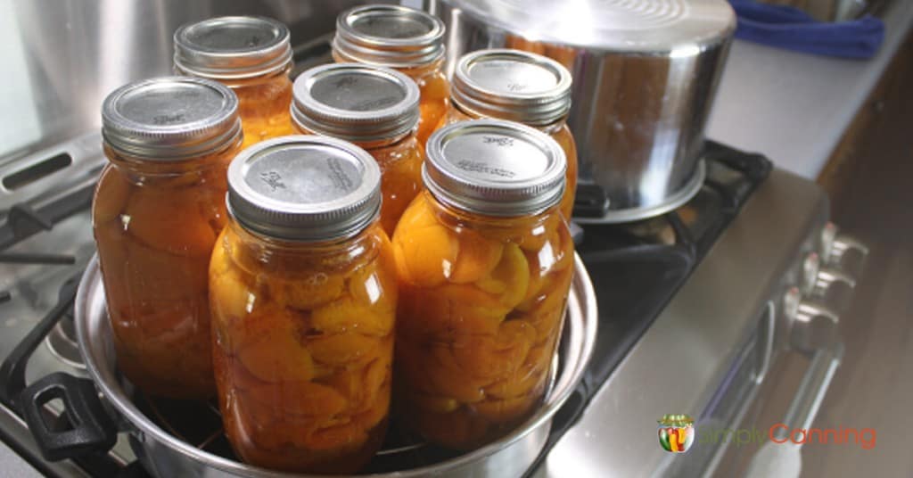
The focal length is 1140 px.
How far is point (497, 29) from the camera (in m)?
0.92
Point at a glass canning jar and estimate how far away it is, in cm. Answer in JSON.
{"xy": [481, 282], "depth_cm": 59.2}
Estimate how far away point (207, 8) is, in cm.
93.6
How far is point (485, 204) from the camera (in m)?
0.57
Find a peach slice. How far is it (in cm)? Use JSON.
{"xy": [300, 399], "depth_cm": 57.8}
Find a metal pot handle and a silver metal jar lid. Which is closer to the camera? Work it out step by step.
Metal pot handle: pixel (74, 417), depth ~ 63.5 cm
Silver metal jar lid: pixel (304, 188), depth ~ 55.3 cm
Depths: 55.3 < 63.5
Closer: silver metal jar lid
